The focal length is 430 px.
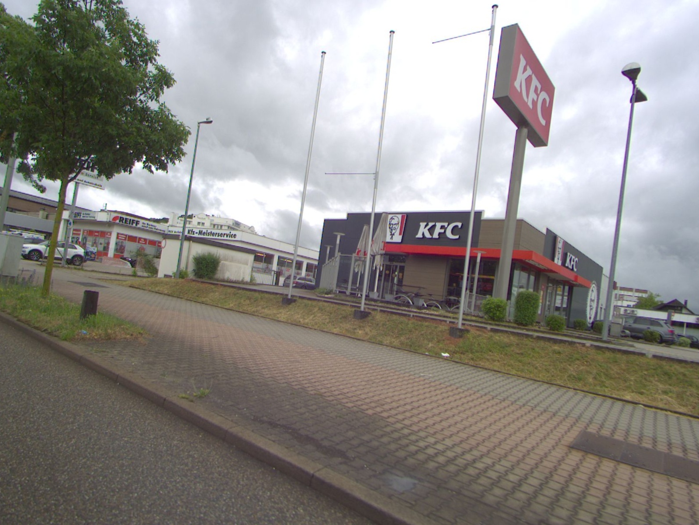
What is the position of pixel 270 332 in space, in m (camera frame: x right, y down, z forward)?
(-1.90, 1.61, 10.22)

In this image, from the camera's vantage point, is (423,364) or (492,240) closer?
(423,364)

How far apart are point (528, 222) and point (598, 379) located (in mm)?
16501

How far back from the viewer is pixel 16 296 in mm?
8698

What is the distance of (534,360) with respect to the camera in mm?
9545

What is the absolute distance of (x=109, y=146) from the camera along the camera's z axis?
9.04 metres

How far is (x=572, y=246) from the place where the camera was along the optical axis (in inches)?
1220

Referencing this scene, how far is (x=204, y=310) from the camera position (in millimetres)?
12902

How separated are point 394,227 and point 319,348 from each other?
792 inches

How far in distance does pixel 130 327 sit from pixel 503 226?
20.7 metres

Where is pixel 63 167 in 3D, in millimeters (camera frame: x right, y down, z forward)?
(-6110, -1946, 9017)

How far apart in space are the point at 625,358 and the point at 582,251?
87.9ft

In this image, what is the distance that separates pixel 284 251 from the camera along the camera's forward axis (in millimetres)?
44123

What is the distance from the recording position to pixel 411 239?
90.3 feet

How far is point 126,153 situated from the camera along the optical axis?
10.2m

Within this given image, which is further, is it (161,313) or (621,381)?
(161,313)

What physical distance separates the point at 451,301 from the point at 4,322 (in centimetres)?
2289

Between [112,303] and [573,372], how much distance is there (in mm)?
11534

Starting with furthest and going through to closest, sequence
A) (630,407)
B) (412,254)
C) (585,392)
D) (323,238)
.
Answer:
(323,238), (412,254), (585,392), (630,407)

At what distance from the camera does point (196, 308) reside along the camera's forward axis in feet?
43.2

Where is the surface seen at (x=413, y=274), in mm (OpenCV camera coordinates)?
(3931, 746, 27083)

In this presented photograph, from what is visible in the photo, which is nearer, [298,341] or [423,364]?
[423,364]

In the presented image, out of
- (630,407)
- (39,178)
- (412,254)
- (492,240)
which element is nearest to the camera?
(630,407)
